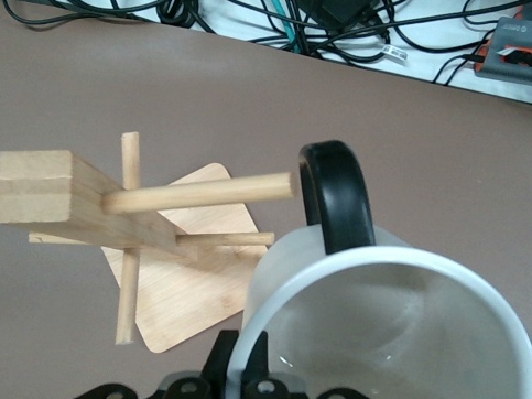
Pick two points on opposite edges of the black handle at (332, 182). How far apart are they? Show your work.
True size ≈ 3.6 cm
Edge pixels: (326, 141), (344, 249)
Size in the image = sqrt((344 - 326)^2 + (249 - 141)^2) = 109 px
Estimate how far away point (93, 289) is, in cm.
46.6
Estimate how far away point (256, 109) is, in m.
0.505
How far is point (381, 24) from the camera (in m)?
0.523
